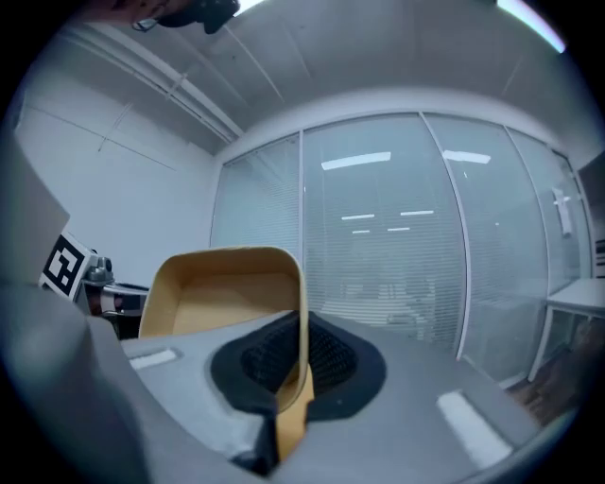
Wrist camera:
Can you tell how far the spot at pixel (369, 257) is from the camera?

roughly 0.830 metres

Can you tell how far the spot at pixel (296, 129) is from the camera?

roughly 1.178 metres

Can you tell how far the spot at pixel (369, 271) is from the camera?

roughly 0.818 metres

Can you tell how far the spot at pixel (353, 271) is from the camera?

roughly 0.854 metres

